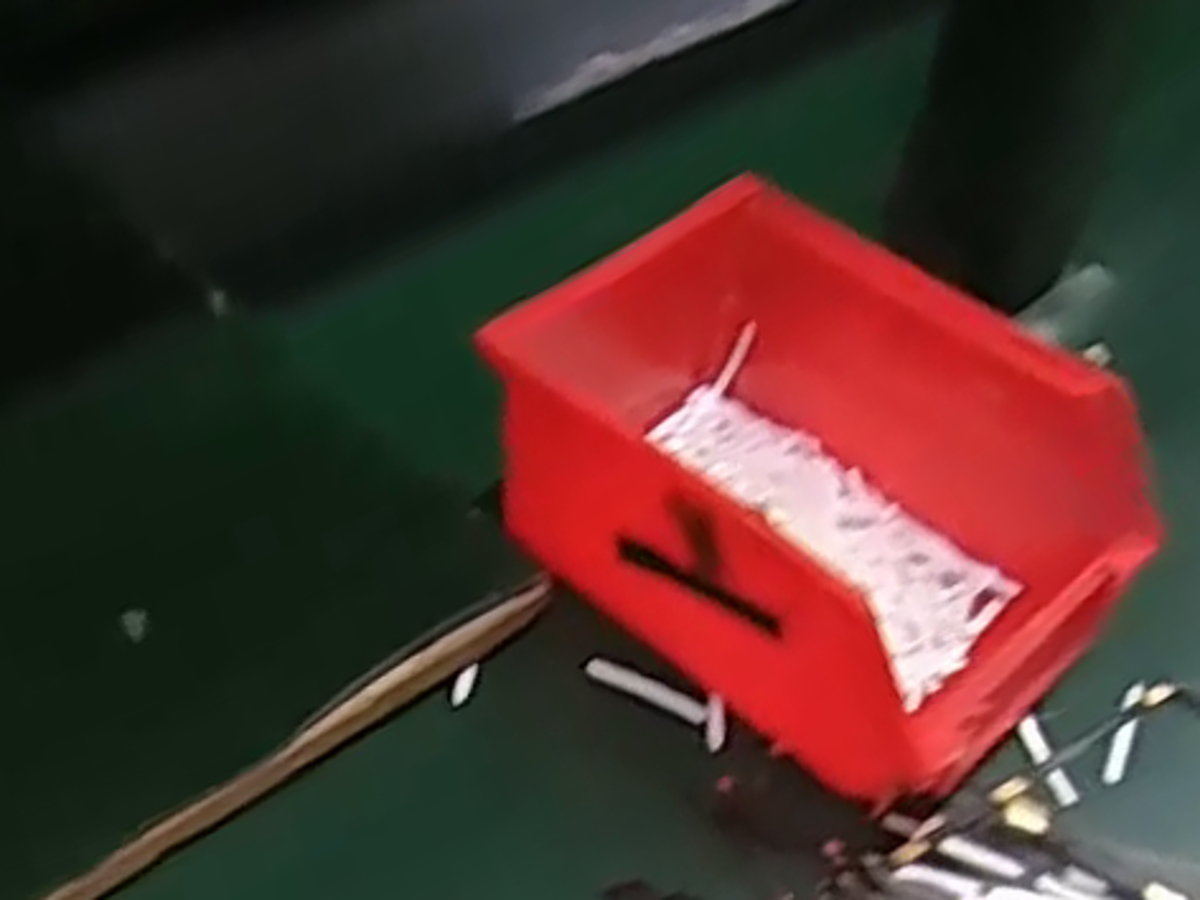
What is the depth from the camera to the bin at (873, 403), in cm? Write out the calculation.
Edges: (495, 316), (1020, 720)
Physical size parallel to the image plane ≈ 16.9 cm
Size in pixels = √((1020 − 495)² + (720 − 316)²) = 662 px
Focal length ≈ 1580 px
Distance from the camera = focal length × physical size ÷ size in pixels = 1580 × 16.9 ÷ 662 = 40.3 cm
